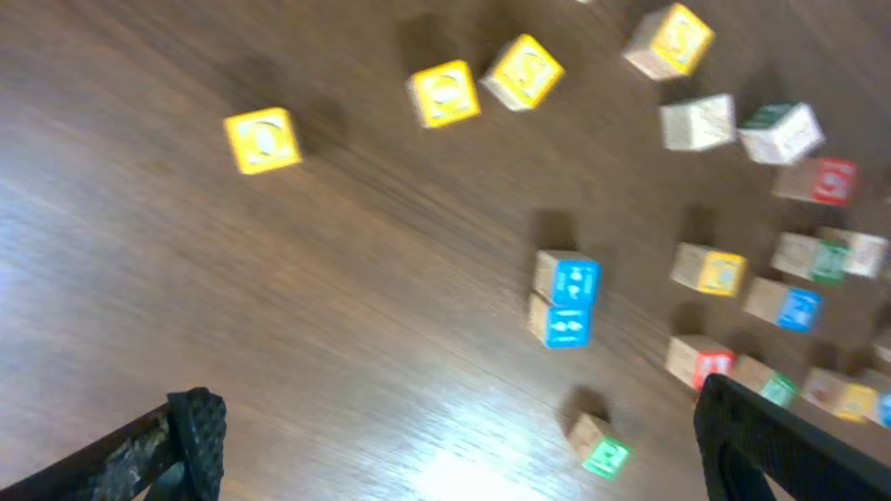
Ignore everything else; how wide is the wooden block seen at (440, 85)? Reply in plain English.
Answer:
roughly 35 millimetres
